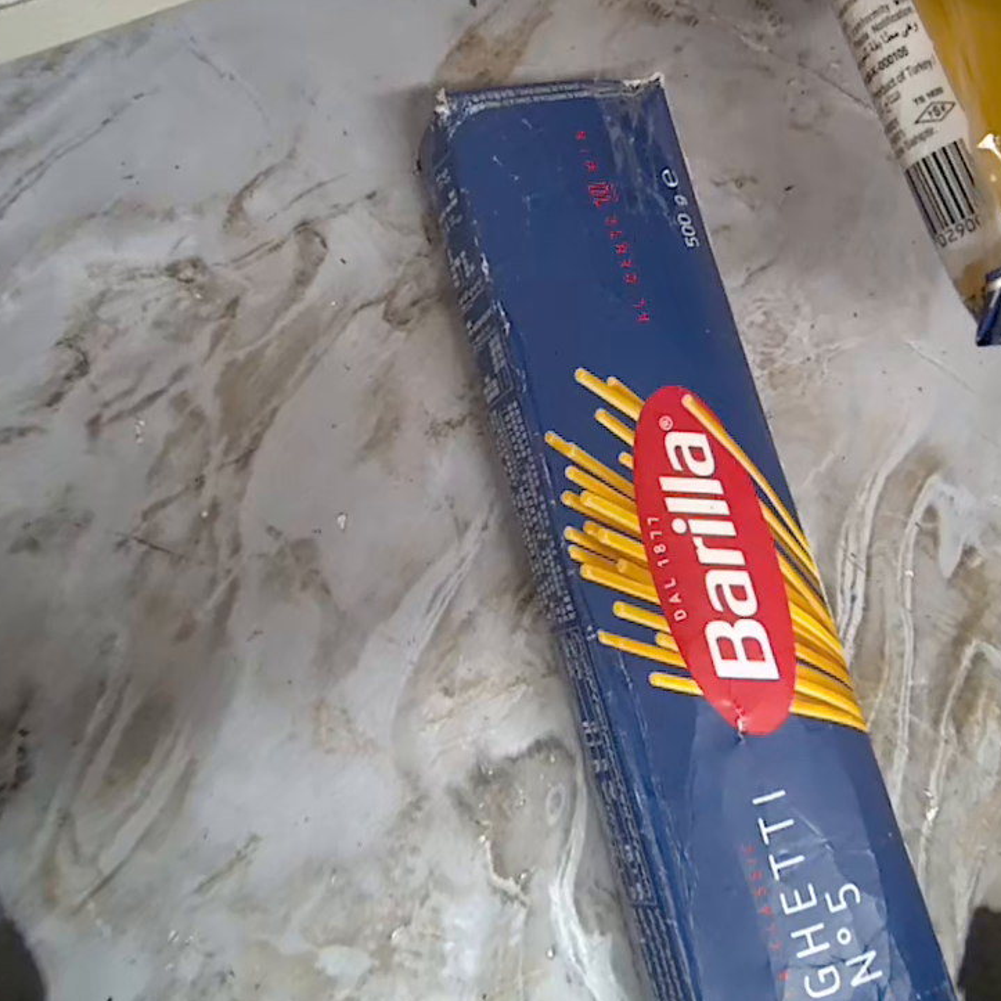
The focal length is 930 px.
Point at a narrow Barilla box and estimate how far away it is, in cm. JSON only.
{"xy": [691, 614], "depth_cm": 22.8}
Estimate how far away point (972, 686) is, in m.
0.279
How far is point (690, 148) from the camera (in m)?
0.307
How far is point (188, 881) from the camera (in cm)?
22.7
